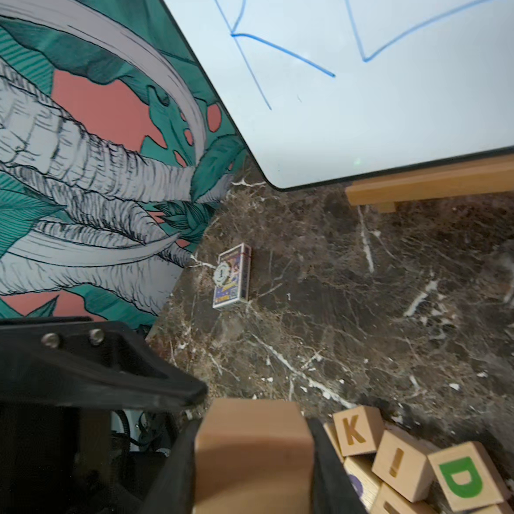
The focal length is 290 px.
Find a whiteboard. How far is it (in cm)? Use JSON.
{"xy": [361, 81], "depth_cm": 23.1}
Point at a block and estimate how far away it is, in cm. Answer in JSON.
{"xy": [253, 443], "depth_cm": 7.5}
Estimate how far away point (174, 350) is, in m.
0.519
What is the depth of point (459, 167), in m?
0.222
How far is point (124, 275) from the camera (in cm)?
59.5
